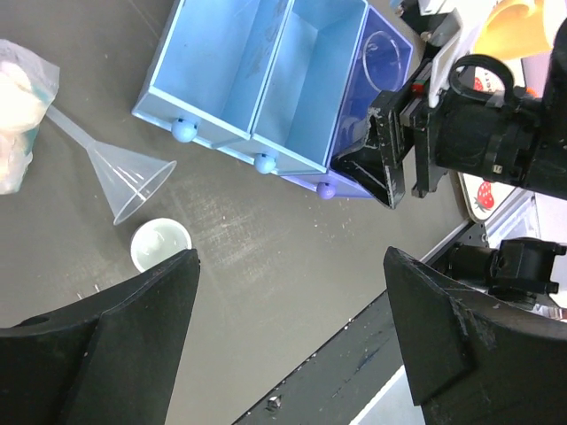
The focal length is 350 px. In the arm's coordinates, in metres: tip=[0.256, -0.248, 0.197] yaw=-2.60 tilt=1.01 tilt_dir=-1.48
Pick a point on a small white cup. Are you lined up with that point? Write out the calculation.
Small white cup: pixel (158, 239)
Where the gripper would land if lowered vertically: (185, 237)
Gap right in the picture ≈ -0.018 m
Gap up in the picture ≈ -0.001 m
Picture right, in the arm's axes = (cos(yaw), sin(yaw)) = (cos(-2.60), sin(-2.60)) = (-0.857, -0.516)
Picture up, in the arm's axes = (-sin(yaw), cos(yaw)) = (0.516, -0.857)
Move = gap right × picture right + gap up × picture up = -0.018 × (-0.857, -0.516) + (-0.001) × (0.516, -0.857) = (0.015, 0.010) m
Target = tip + move = (0.256, -0.248) + (0.015, 0.010) = (0.271, -0.238) m
Distance to move = √(0.015² + 0.010²) = 0.018 m
Lined up (within 0.02 m)? 0.018 < 0.02, so yes
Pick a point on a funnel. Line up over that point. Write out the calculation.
Funnel: pixel (130, 176)
Where the gripper would land if lowered vertically: (185, 237)
Gap right in the picture ≈ -0.040 m
Gap up in the picture ≈ 0.046 m
Picture right, in the arm's axes = (cos(yaw), sin(yaw)) = (cos(-2.60), sin(-2.60)) = (-0.857, -0.516)
Picture up, in the arm's axes = (-sin(yaw), cos(yaw)) = (0.516, -0.857)
Move = gap right × picture right + gap up × picture up = -0.040 × (-0.857, -0.516) + 0.046 × (0.516, -0.857) = (0.058, -0.019) m
Target = tip + move = (0.256, -0.248) + (0.058, -0.019) = (0.314, -0.267) m
Distance to move = √(0.058² + (-0.019)²) = 0.061 m
Lined up before moving (within 0.02 m)? 0.061 ≥ 0.02, so no
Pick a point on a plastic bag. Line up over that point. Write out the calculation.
Plastic bag: pixel (28, 77)
Where the gripper would land if lowered vertically: (185, 237)
Gap right in the picture ≈ -0.099 m
Gap up in the picture ≈ 0.103 m
Picture right, in the arm's axes = (cos(yaw), sin(yaw)) = (cos(-2.60), sin(-2.60)) = (-0.857, -0.516)
Picture up, in the arm's axes = (-sin(yaw), cos(yaw)) = (0.516, -0.857)
Move = gap right × picture right + gap up × picture up = -0.099 × (-0.857, -0.516) + 0.103 × (0.516, -0.857) = (0.138, -0.037) m
Target = tip + move = (0.256, -0.248) + (0.138, -0.037) = (0.394, -0.285) m
Distance to move = √(0.138² + (-0.037)²) = 0.143 m
Lined up before moving (within 0.02 m)? 0.143 ≥ 0.02, so no
